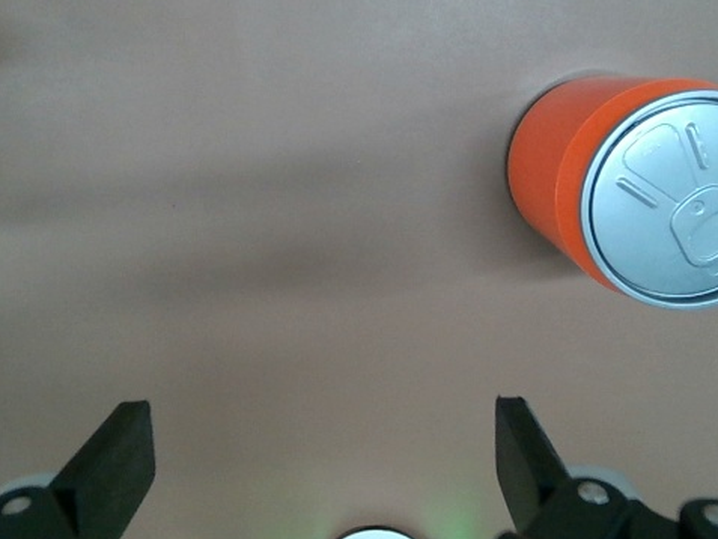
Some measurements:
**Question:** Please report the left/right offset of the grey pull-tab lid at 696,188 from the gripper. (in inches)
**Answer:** right: 10 inches

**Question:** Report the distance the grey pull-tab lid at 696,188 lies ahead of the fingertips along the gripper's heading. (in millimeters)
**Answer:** 263 millimeters

